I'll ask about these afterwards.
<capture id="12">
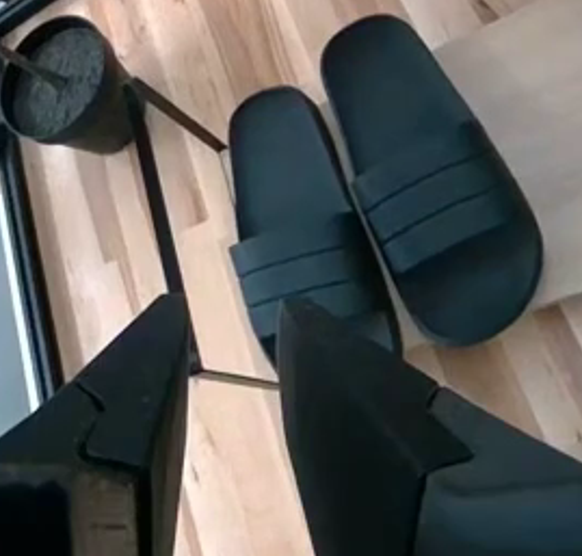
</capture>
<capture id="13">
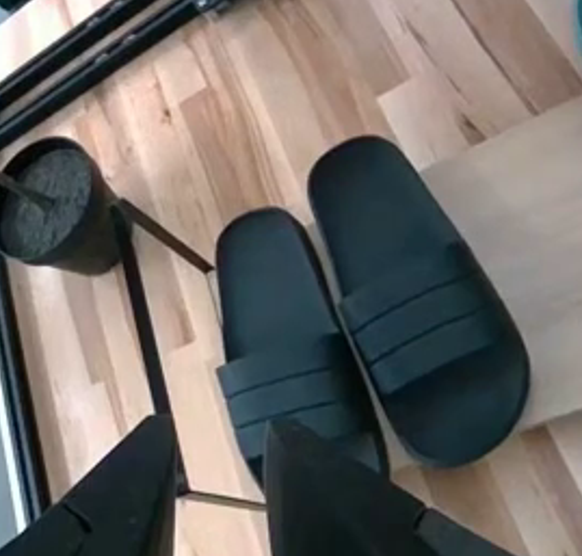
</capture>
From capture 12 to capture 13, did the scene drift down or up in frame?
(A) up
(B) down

(B) down

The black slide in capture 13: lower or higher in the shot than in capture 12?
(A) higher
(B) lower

(B) lower

